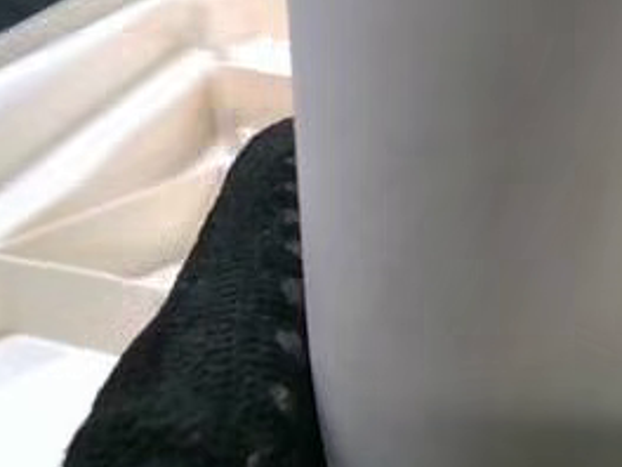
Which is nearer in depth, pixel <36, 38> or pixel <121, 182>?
Pixel <121, 182>.
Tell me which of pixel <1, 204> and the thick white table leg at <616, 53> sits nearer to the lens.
The thick white table leg at <616, 53>.
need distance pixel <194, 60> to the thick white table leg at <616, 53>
Roughly 17.6 in.
